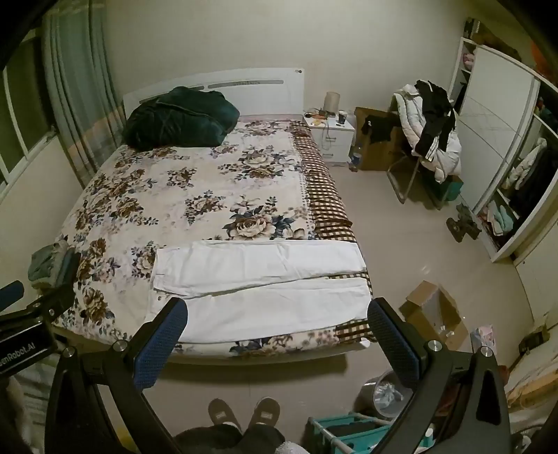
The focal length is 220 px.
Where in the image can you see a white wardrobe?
[495,115]

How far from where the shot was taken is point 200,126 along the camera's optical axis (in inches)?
51.01

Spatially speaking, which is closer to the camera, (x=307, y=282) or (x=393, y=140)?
(x=307, y=282)

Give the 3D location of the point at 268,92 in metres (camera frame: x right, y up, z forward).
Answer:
(-0.081, 1.291, 1.614)

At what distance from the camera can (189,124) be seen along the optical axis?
4.207ft

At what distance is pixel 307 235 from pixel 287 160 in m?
0.578

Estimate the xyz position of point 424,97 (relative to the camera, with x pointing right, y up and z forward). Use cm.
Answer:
(121.0, 114.2, 116.6)

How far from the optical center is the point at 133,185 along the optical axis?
106.5cm

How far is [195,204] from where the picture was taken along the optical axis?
978mm

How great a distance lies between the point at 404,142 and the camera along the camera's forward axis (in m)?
1.650

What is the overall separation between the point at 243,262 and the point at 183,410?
855 millimetres

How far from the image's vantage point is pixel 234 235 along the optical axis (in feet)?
2.826

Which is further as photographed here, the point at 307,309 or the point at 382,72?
the point at 382,72

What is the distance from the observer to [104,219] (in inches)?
35.21

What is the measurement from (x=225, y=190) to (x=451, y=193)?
2.157 metres

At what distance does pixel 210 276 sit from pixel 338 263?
473 millimetres

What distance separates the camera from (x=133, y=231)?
86.1 cm
